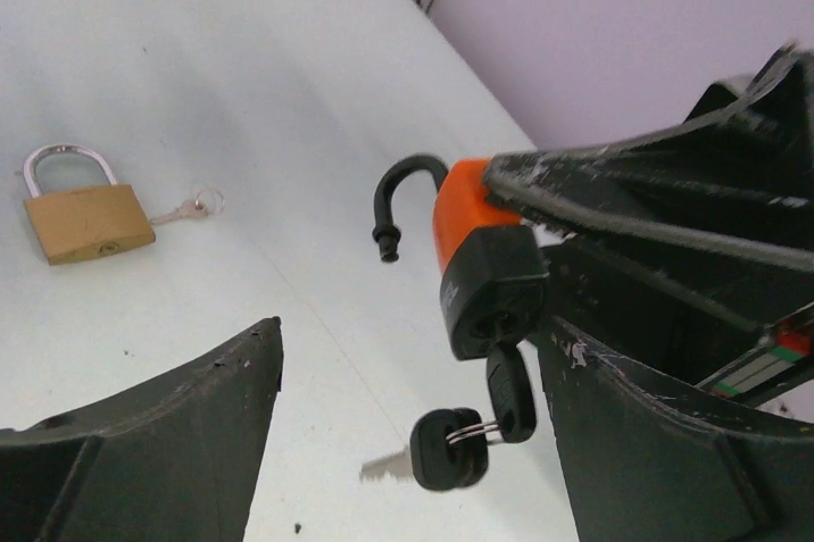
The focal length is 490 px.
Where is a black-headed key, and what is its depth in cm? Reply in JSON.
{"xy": [506, 374], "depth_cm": 12.0}
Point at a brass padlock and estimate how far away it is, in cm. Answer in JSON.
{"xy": [88, 221], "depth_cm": 33.4}
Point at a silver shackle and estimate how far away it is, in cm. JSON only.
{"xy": [58, 149], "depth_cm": 36.6}
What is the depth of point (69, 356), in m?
0.300
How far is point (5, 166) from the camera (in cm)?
34.4
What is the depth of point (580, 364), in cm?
11.2
